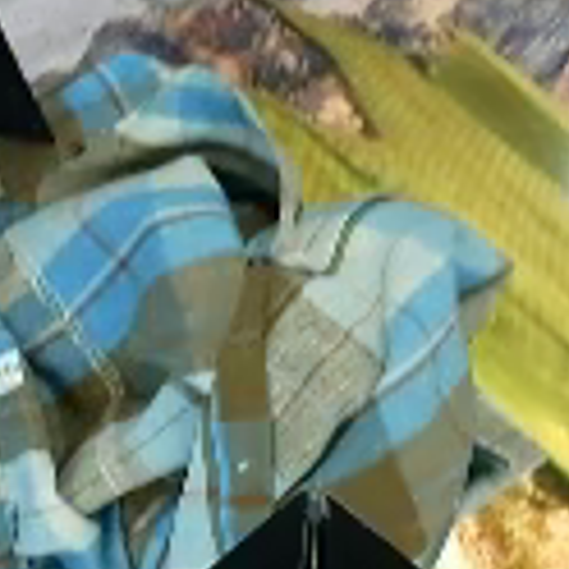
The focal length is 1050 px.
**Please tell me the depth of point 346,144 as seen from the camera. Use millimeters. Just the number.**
531

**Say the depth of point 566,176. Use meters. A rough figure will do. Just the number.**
0.50

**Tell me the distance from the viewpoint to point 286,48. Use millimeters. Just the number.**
555

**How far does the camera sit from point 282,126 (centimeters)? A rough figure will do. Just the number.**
54

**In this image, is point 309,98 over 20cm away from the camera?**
Yes.

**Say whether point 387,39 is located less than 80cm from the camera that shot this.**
Yes.

